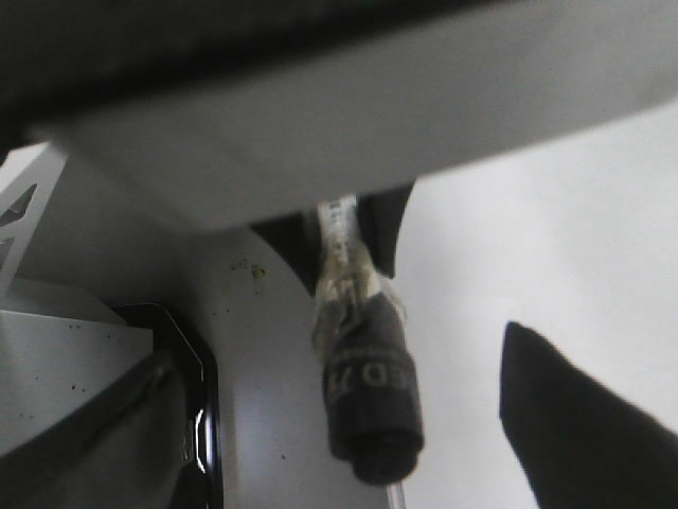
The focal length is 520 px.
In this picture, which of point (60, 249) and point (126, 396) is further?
point (60, 249)

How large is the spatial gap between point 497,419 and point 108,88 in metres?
0.37

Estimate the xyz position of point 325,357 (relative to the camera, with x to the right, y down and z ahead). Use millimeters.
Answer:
(-2, 28, 125)

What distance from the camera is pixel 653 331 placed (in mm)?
295

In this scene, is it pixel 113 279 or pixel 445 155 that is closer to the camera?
pixel 445 155

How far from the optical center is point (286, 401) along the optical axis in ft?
3.58

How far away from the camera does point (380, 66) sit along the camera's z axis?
45 millimetres

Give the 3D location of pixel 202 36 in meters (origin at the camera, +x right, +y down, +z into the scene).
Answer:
(-0.010, -0.016, 0.040)

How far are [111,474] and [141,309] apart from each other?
38.20 inches

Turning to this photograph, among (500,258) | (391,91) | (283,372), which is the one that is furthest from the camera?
(283,372)

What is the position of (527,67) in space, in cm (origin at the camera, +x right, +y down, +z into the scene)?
(1.8, -1.7, 5.0)

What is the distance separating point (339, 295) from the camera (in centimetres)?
14.2

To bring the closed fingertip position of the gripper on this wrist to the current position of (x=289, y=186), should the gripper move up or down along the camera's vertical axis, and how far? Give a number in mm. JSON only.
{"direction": "up", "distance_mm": 38}

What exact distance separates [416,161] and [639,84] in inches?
0.98

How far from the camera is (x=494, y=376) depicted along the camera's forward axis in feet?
1.21

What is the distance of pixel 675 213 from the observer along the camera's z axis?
0.965ft

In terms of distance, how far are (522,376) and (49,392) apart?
647mm

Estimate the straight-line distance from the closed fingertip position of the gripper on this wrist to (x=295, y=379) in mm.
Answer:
1030

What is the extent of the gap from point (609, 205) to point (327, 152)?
1.034 feet

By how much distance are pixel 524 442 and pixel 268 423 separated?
103.7 centimetres

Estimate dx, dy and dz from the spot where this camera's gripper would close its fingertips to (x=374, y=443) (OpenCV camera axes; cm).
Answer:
(0.5, 0.9, -0.9)

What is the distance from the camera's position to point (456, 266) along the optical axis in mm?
404

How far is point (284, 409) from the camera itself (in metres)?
1.08

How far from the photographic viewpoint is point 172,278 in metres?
1.16

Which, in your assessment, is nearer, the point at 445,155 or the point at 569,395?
the point at 445,155

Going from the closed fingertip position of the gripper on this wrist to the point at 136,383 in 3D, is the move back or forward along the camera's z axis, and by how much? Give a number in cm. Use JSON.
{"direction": "back", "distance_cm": 2.0}

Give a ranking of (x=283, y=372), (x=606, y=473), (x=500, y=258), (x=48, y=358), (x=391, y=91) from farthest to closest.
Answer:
(x=283, y=372) > (x=48, y=358) > (x=500, y=258) > (x=606, y=473) > (x=391, y=91)
